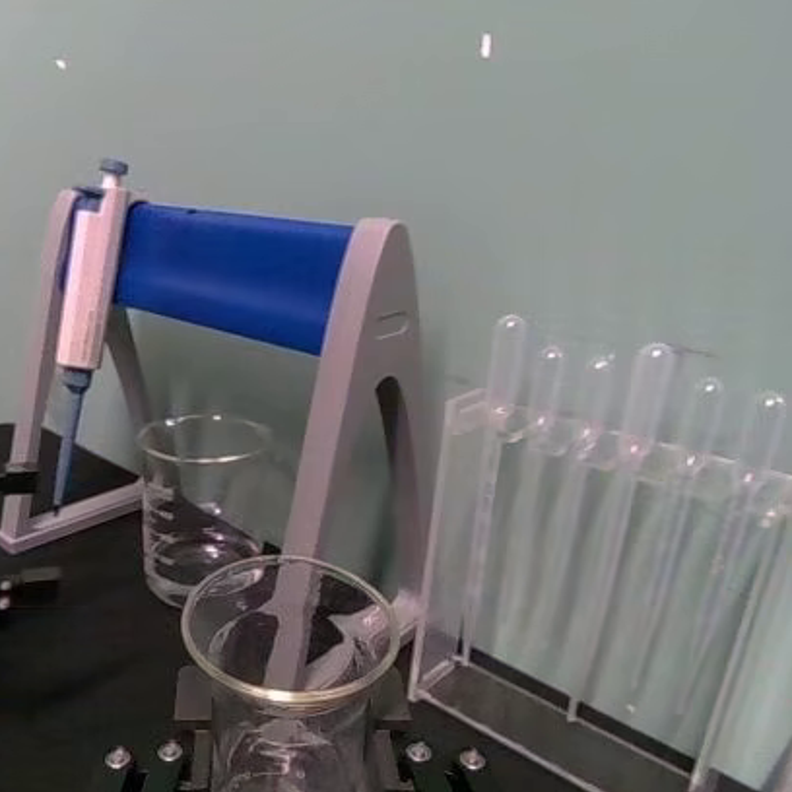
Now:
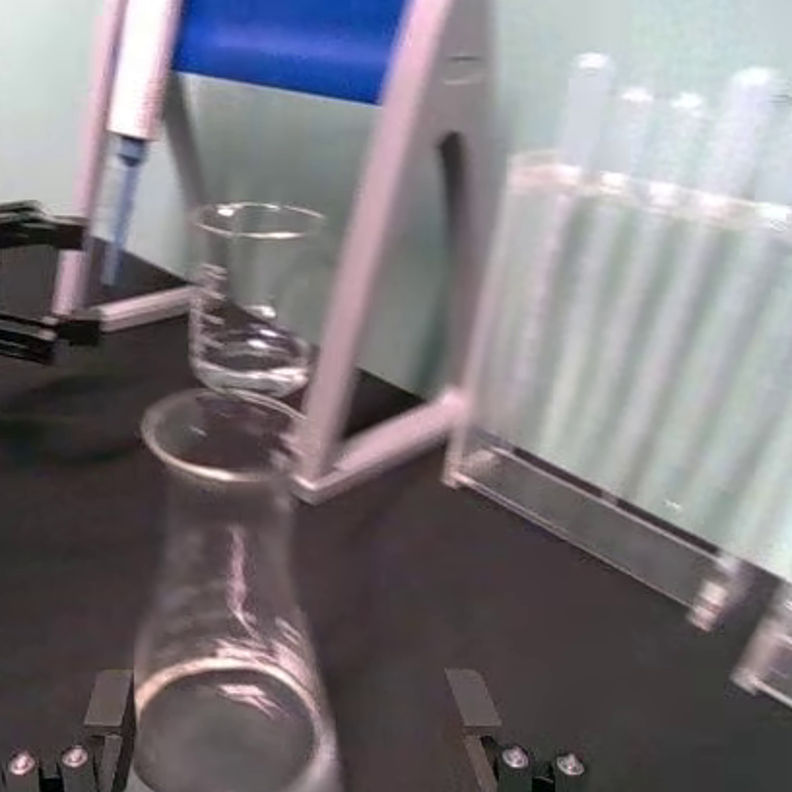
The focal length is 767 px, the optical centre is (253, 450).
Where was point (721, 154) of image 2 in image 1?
[634, 409]
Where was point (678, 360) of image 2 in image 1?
[618, 574]
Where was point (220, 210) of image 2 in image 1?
[165, 424]
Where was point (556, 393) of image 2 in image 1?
[505, 599]
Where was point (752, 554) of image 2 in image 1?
[713, 762]
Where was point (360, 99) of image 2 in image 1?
[301, 349]
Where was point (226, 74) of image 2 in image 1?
[165, 312]
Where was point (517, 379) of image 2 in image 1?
[468, 596]
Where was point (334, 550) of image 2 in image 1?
out of view
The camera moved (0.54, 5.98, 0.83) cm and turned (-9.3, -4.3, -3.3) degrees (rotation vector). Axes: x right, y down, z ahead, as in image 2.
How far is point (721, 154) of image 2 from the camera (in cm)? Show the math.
In image 1: (634, 409)
Lens distortion: small
Without the rotation = (634, 409) rotated by (9.3, 4.3, 3.3) degrees = (723, 303)
Disparity in y = 303 - 154 = 149 px
Pixels from centre = 303 - 450 = -147 px
Depth = (focal length * move down - pixels from centre * move ahead) / disparity = (767 * 5.98 - (-147) * 0.83) / 149 = (4586.66 - (-122.01)) / 149 = 4708.67 / 149 = 31.6 cm
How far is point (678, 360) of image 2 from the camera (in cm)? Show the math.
In image 1: (618, 574)
Lens distortion: small
Without the rotation = (618, 574) rotated by (9.3, 4.3, 3.3) degrees = (681, 474)
Disparity in y = 474 - 360 = 114 px
Pixels from centre = 474 - 450 = 24 px
Depth = (focal length * move down - pixels from centre * move ahead) / disparity = (767 * 5.98 - 24 * 0.83) / 114 = (4586.66 - 19.92) / 114 = 4566.74 / 114 = 40.1 cm
